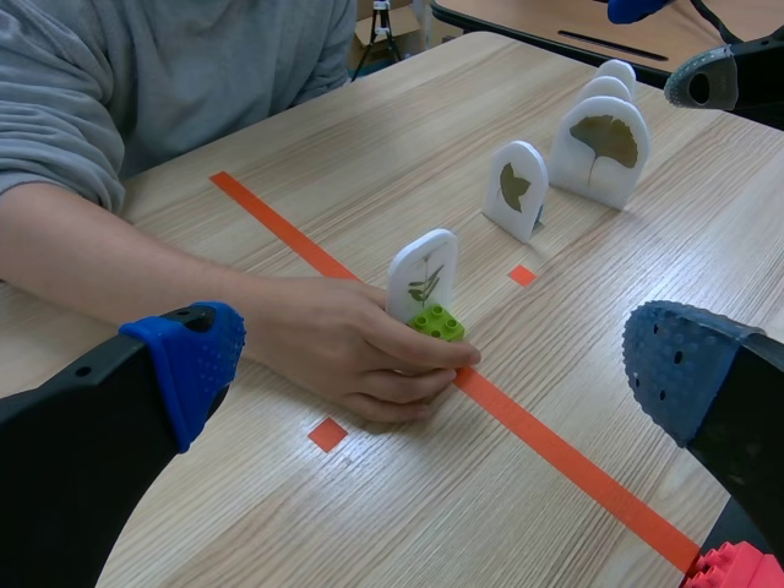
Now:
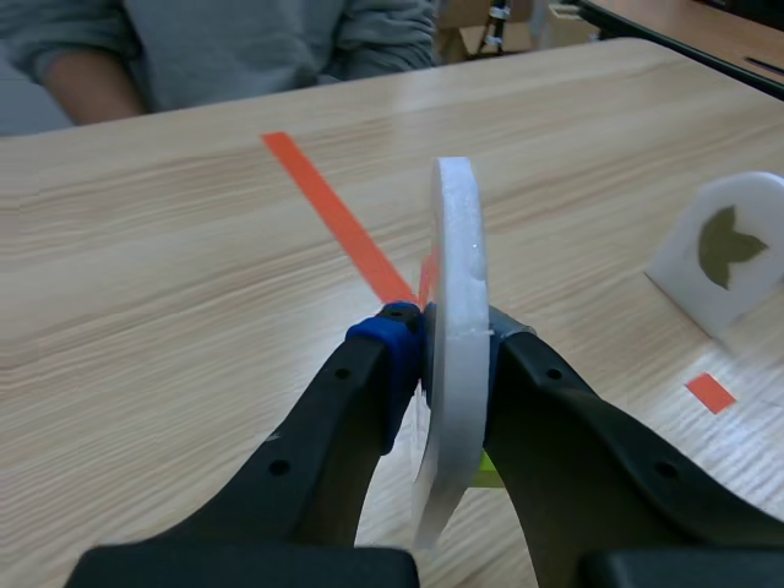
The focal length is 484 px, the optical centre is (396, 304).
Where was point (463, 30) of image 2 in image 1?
[357, 24]
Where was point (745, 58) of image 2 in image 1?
[559, 31]
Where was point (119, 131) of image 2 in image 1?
hidden
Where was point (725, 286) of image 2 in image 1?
[520, 210]
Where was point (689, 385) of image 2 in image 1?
[509, 274]
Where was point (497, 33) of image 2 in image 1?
[384, 23]
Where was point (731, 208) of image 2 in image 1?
[509, 164]
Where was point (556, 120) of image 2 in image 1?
[419, 117]
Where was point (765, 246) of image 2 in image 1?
[529, 183]
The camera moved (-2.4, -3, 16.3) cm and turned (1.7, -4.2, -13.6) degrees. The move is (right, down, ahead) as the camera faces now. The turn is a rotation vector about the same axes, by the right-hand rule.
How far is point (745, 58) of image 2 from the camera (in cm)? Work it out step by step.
Match in image 1: (559, 31)
Lens distortion: small
Corrected for the turn = (559, 31) rotated by (-1.7, 4.2, 13.6) degrees = (656, 92)
Parallax in x = 656 − 745 = -89 px
Pixels from centre = 656 − 396 = 260 px
Depth = (focal length × move right − pixels from centre × move ahead) ÷ parallax = (484 × (-2.4) − 260 × 16.3) ÷ (-89) = (-1161.6 − 4238) ÷ (-89) = -5399.6 ÷ (-89) = 60.7 cm
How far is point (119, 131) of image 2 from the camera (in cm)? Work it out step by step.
Match in image 1: hidden, so can't triangulate
Depth ≈ 36.4 cm
